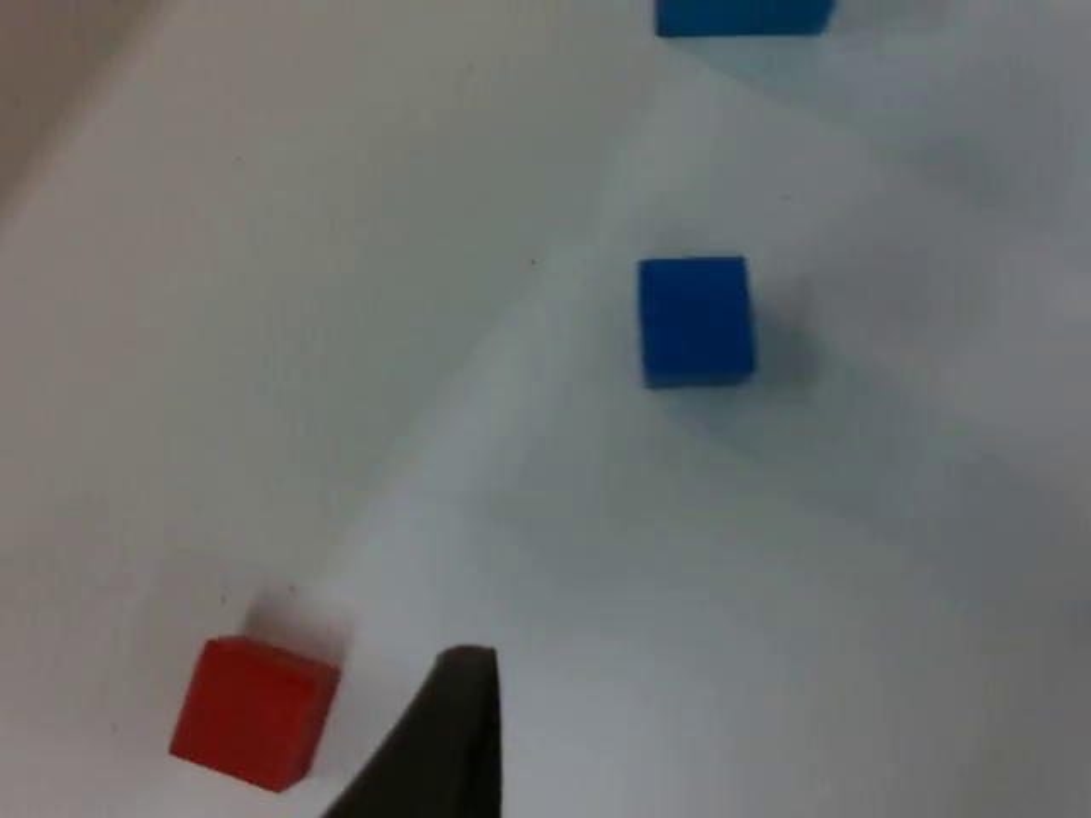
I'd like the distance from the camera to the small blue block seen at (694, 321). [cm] 27.0 centimeters
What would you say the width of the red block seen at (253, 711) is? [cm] 3.7 centimeters
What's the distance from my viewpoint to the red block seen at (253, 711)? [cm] 25.5 centimeters
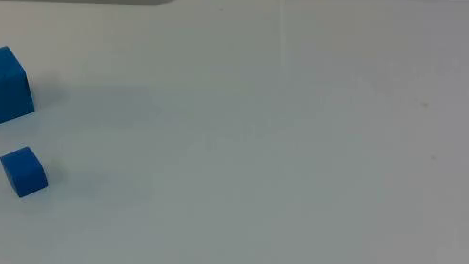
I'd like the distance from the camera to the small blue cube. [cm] 50.7 centimeters
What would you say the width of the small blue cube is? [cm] 3.2 centimeters
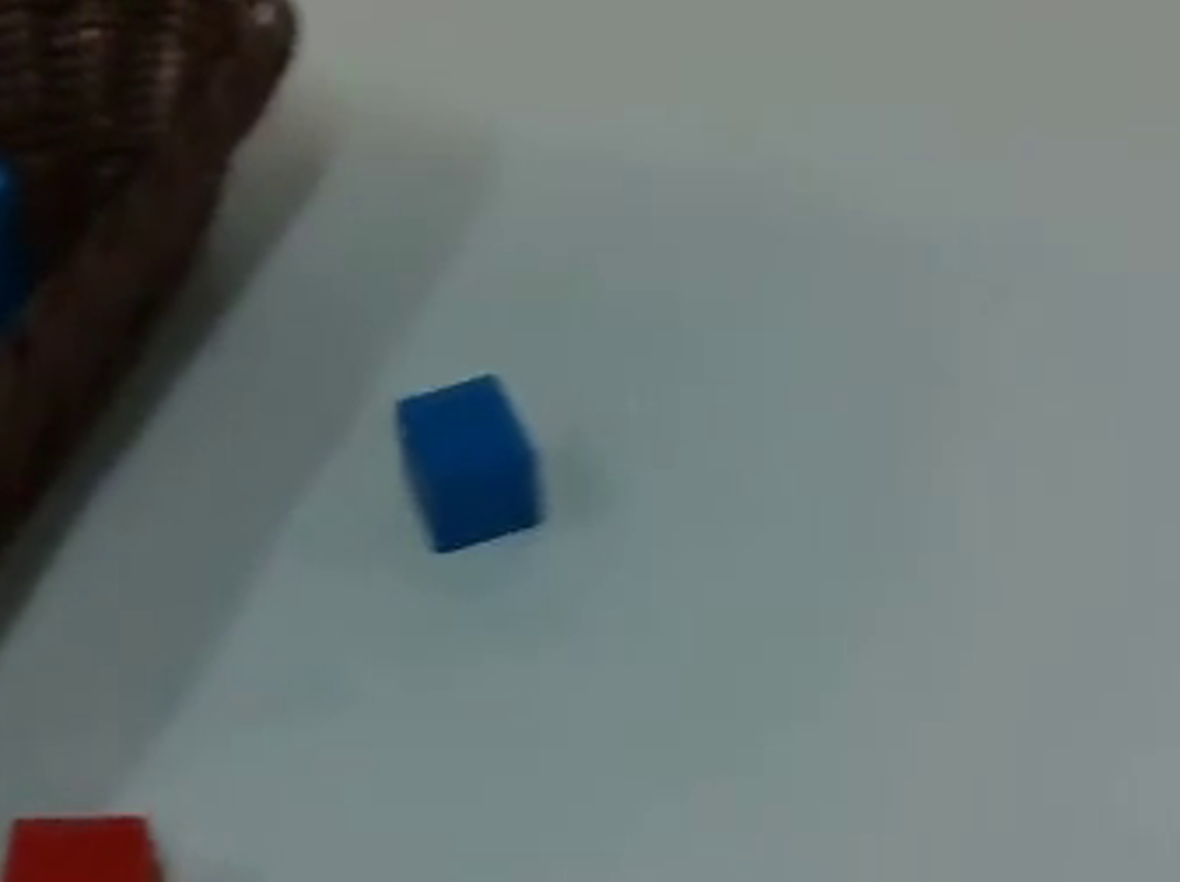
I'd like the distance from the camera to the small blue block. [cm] 52.2 centimeters
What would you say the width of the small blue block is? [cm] 3.2 centimeters
